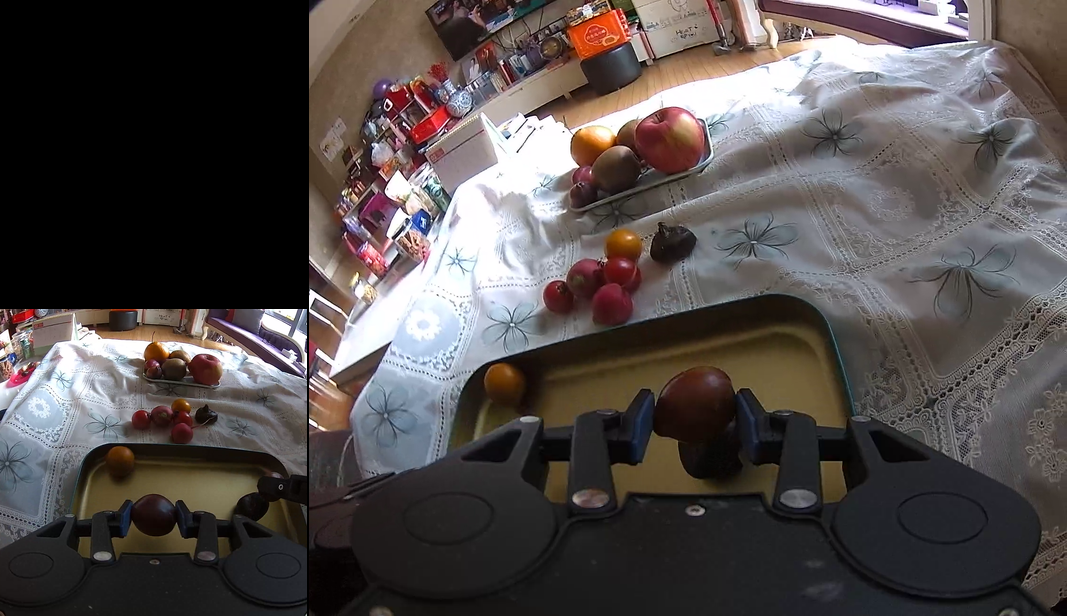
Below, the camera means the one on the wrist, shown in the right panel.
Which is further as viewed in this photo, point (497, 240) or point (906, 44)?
point (906, 44)

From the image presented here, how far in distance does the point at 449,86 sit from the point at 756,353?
12.042ft

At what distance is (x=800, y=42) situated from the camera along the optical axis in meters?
1.841

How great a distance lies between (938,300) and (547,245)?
41.7 centimetres

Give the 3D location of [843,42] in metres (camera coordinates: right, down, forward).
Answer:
(0.960, -1.766, 1.674)

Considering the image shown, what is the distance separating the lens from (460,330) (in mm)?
353

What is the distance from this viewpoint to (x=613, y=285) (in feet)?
0.999

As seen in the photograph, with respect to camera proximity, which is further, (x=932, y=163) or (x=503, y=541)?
(x=932, y=163)

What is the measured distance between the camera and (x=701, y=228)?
345mm

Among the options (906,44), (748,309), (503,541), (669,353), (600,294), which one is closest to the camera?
(503,541)

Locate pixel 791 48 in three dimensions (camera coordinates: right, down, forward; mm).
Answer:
(621, -1737, 1801)

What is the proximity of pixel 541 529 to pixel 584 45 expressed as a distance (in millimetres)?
2694

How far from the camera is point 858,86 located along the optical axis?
369mm

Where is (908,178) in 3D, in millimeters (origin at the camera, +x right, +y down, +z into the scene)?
(198, -125, 272)

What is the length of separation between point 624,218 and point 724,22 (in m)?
2.538

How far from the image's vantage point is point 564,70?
84.37 inches

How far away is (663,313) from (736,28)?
262.3 cm

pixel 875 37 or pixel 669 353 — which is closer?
pixel 669 353

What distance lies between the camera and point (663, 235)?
0.326 meters

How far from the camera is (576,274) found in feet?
1.065

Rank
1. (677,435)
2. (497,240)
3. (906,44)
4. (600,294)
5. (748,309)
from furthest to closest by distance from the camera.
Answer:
(906,44) → (497,240) → (600,294) → (748,309) → (677,435)

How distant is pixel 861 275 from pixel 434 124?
3471mm

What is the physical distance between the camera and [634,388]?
0.256m
